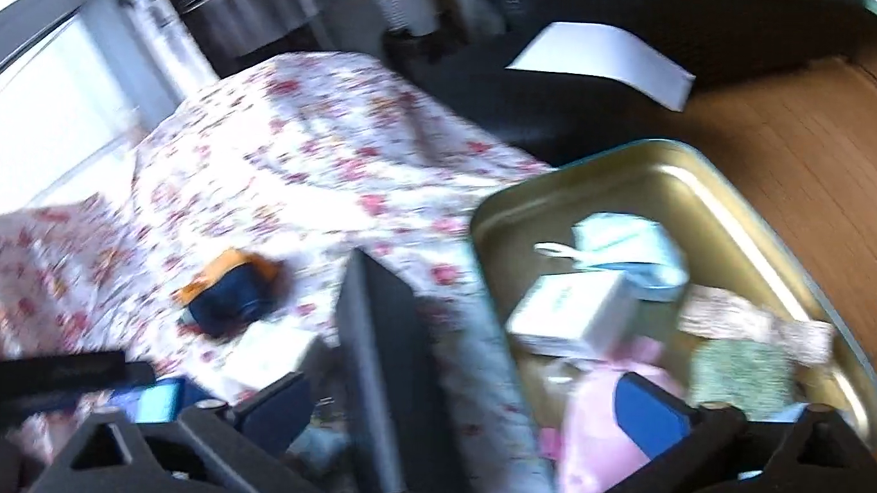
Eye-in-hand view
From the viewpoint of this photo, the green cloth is 19.2 cm away.
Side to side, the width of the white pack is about 5.0 cm.
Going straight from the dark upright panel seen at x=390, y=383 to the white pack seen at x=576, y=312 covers 10.5 cm.
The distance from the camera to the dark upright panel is 22.7 cm.
